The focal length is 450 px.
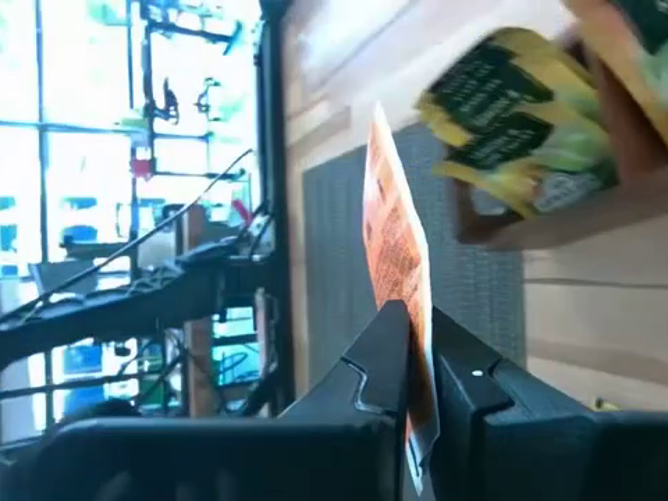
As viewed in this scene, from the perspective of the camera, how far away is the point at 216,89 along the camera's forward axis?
14.548 ft

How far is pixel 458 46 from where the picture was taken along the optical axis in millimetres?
313

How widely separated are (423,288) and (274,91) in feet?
2.04

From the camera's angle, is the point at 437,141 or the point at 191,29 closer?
the point at 437,141

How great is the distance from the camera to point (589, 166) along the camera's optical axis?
18.7 cm

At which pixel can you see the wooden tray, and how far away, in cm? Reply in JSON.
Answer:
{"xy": [654, 196], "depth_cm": 19.2}

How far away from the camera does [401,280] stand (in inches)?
4.16

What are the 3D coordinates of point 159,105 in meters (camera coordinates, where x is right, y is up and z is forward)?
(-1.587, 1.331, 4.282)

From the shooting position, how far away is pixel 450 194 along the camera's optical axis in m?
0.23

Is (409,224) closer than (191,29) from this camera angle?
Yes

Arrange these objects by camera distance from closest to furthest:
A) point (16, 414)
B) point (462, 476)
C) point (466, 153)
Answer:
1. point (462, 476)
2. point (466, 153)
3. point (16, 414)

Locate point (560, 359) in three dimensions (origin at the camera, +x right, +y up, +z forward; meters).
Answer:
(0.127, -0.061, 0.243)

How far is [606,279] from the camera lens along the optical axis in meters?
0.22

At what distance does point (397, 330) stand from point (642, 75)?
0.14 m

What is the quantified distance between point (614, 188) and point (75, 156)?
4.68m

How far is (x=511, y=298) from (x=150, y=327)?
1.421ft

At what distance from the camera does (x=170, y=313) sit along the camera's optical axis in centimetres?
56.7

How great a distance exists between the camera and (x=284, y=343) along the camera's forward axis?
644 millimetres
